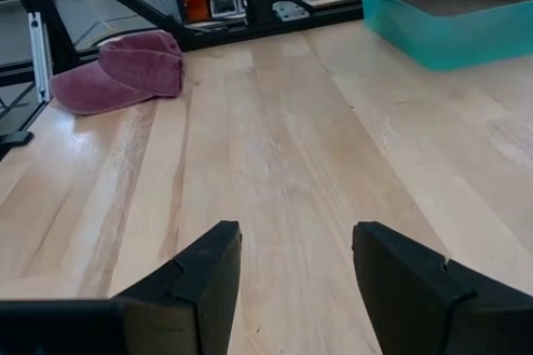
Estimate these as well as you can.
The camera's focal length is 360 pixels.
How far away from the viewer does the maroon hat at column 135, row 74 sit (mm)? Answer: 484 mm
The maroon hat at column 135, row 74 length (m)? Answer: 0.186 m
